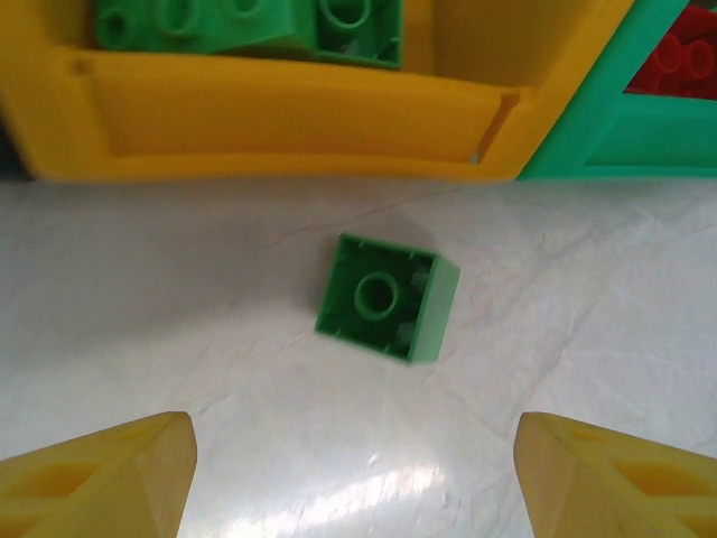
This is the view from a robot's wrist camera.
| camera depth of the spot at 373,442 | 15 centimeters. |
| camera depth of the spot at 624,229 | 18 centimeters. |
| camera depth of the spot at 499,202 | 16 centimeters. |
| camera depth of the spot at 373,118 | 10 centimeters. |
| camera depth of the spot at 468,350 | 16 centimeters. |
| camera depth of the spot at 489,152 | 12 centimeters. |
